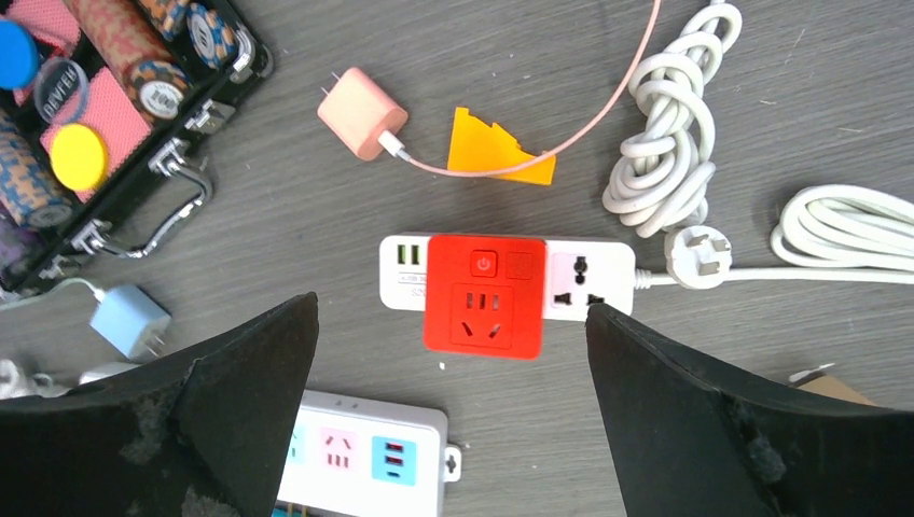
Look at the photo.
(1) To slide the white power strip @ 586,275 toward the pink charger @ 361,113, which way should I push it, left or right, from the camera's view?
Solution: left
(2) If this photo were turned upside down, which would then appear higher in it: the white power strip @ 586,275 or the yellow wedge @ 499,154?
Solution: the white power strip
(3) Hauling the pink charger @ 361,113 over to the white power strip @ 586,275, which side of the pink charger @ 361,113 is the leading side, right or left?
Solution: right
